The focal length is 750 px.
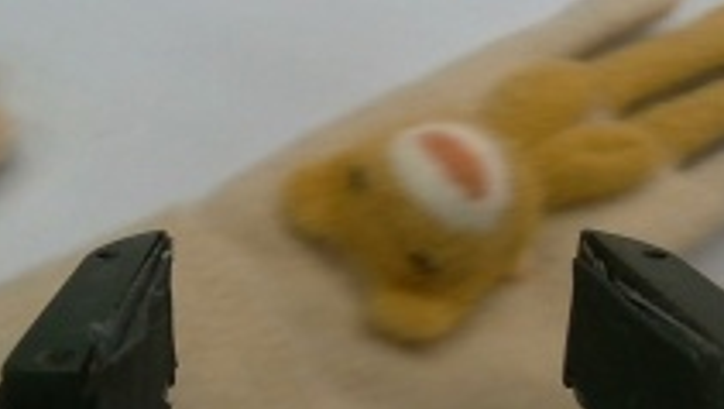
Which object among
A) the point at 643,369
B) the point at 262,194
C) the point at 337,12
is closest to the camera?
the point at 643,369

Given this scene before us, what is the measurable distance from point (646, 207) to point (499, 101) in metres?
0.036

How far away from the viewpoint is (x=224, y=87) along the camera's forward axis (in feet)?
0.604

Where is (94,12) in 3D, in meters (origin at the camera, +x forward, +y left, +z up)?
(0.198, 0.072, 0.052)

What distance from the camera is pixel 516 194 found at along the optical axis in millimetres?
133

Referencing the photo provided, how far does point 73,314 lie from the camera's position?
0.073 m

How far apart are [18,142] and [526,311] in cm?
12.1

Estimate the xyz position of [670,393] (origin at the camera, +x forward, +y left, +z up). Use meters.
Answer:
(0.076, -0.031, -0.019)

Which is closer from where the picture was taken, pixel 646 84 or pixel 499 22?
pixel 646 84

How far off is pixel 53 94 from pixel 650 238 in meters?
0.140

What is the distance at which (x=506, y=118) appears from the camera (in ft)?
0.505

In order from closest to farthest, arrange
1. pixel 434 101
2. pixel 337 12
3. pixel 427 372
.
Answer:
pixel 427 372, pixel 434 101, pixel 337 12

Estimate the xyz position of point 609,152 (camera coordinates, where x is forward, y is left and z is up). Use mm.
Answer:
(150, -48, 10)

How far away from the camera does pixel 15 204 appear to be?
0.530 ft

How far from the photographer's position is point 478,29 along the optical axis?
20.0 centimetres

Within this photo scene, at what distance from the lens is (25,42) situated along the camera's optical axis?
190mm

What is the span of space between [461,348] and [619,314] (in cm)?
4.6

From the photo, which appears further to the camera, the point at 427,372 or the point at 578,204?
the point at 578,204

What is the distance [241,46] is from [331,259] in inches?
3.10

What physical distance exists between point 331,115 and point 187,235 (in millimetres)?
56

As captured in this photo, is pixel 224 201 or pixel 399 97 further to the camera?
pixel 399 97

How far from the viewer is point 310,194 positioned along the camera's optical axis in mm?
141

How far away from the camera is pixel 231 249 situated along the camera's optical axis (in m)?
0.137
